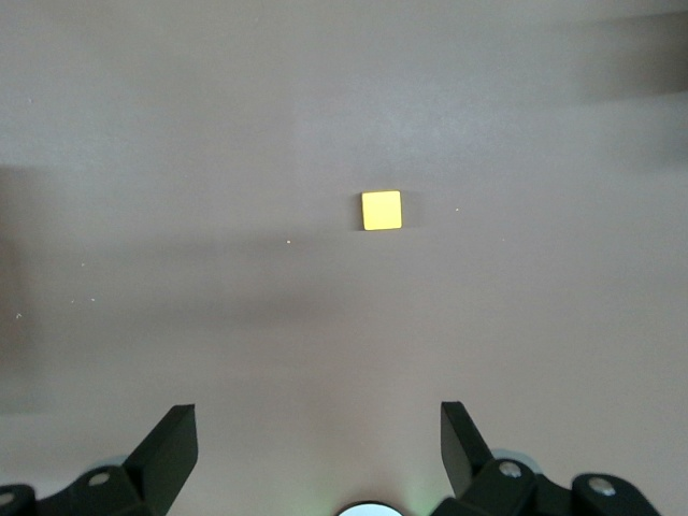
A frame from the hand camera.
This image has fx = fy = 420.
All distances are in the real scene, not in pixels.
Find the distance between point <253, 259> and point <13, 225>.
approx. 357 millimeters
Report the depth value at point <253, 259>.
approx. 611 millimeters
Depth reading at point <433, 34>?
approx. 542 millimeters
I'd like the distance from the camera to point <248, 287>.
approx. 621 millimeters
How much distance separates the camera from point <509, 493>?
approx. 96 millimeters
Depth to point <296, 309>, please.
approx. 626 millimeters
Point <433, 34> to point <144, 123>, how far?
approx. 410 millimeters
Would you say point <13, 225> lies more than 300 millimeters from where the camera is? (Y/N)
Y
